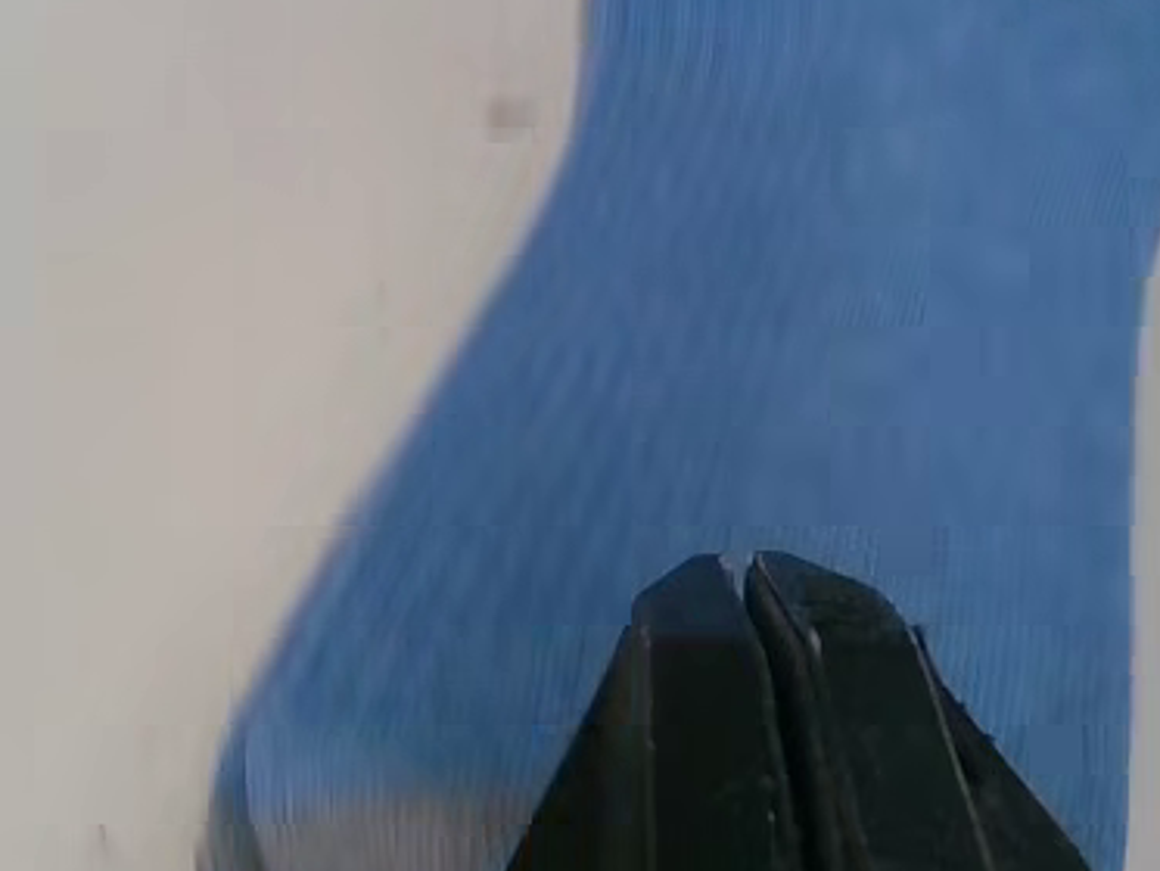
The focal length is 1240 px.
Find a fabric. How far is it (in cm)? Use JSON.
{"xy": [912, 69], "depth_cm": 18.2}
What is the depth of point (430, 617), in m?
0.121
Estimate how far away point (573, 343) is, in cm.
15.2
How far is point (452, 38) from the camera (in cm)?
19.5
